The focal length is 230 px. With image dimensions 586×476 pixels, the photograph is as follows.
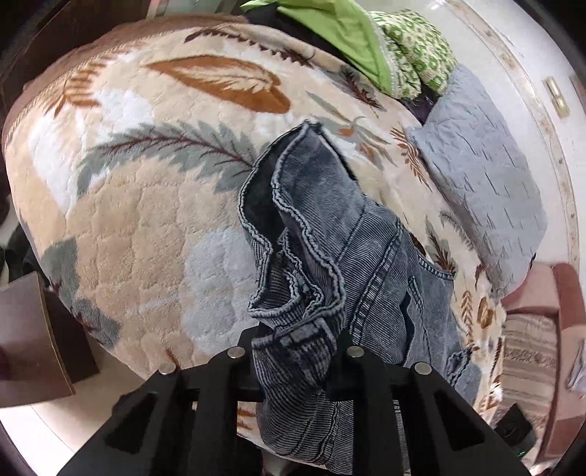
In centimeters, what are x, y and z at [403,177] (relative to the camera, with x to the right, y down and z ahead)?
(18.1, -12.1, 32.2)

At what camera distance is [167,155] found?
5.14 inches

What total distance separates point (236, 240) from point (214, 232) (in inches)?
0.60

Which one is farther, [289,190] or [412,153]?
[412,153]

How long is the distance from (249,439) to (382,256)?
176mm

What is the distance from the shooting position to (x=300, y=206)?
12.3cm

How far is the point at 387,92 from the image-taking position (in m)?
0.402

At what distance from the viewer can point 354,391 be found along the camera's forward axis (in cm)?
6.7

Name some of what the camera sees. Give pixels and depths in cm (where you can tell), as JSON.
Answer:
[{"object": "green-patterned blanket", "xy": [414, 55]}, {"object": "grey quilted pillow", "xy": [483, 175]}, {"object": "leaf-patterned blanket", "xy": [146, 204], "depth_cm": 11.8}]

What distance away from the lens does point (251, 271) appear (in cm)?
14.3

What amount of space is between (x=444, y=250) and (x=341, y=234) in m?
0.326

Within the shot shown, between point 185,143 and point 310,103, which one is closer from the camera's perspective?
point 185,143

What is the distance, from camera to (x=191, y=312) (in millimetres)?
120

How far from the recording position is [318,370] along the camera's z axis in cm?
7.4

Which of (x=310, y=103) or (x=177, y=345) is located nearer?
(x=177, y=345)

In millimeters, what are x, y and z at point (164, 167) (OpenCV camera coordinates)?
(-87, -57, 128)

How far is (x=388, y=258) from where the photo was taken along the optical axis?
158mm

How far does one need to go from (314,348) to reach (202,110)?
0.638 ft
